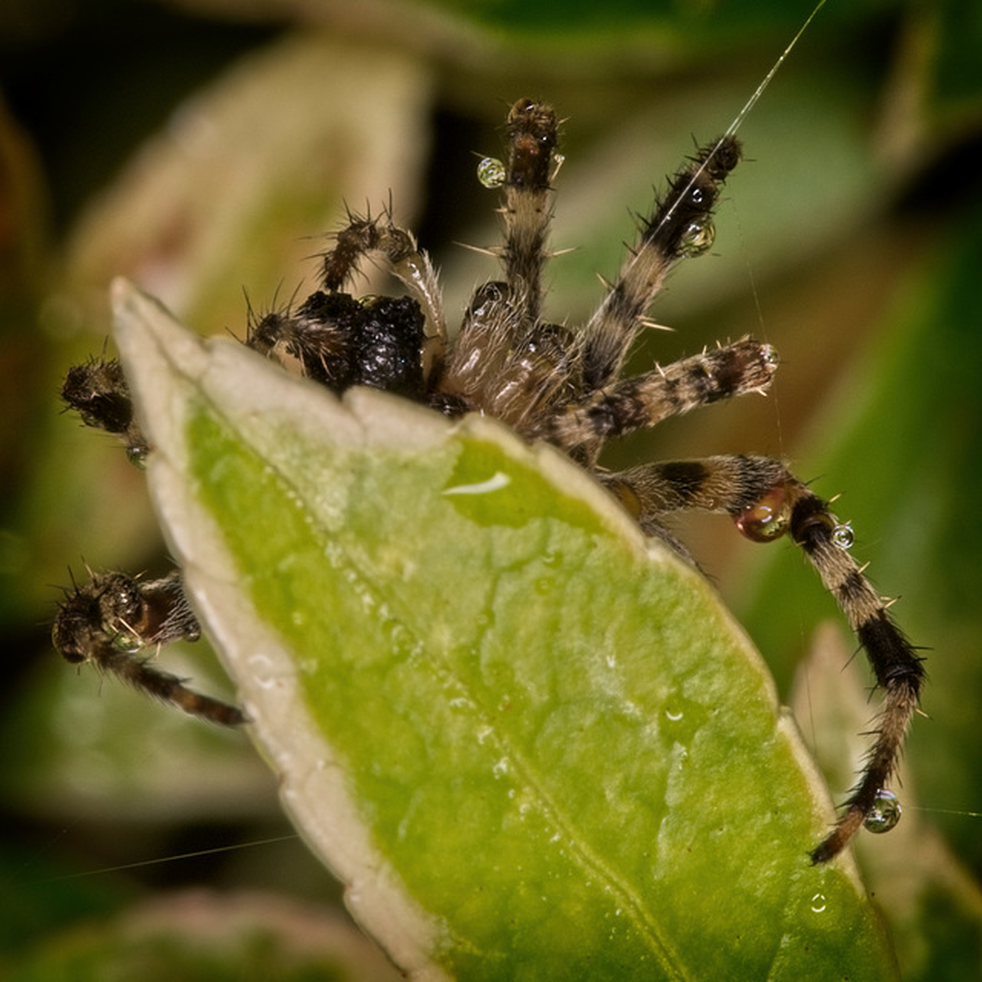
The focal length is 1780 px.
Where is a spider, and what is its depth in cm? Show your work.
Position in the image: (539, 405)
Endpoints: (79, 369), (846, 528)
Apparent size = √((846 - 79)² + (528 - 369)²) = 783 px
True size ≈ 1.6 cm
Distance = focal length · true size / apparent size = 1780 · 1.6 / 783 = 3.6 cm
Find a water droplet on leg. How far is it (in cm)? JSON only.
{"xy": [766, 516], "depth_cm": 3.6}
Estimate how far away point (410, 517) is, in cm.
2.8
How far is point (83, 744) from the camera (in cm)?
4.4
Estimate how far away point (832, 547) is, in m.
0.035
